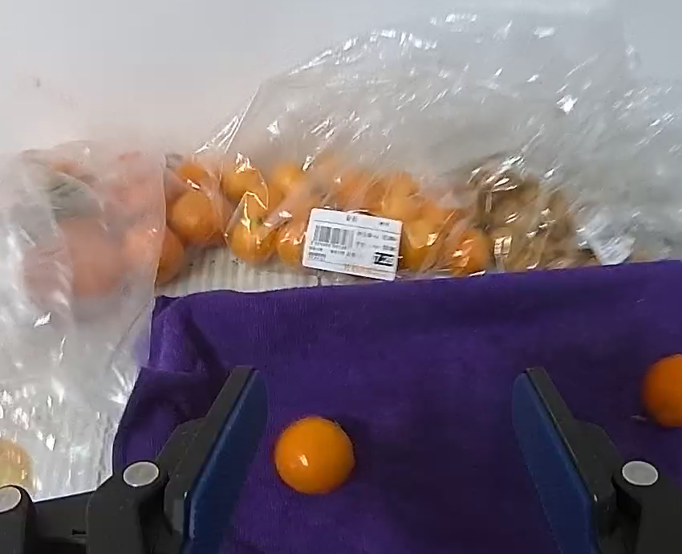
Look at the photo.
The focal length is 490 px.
Query: What's the camera's distance to point (438, 137)? In metres, please. Just the number.
Result: 0.32
Query: What's the depth of point (640, 464) in this frame? In metres, please. Just the number.
Result: 0.07
Query: Depth order question: does point (270, 254) come after point (2, 215) going away from the camera?
Result: yep
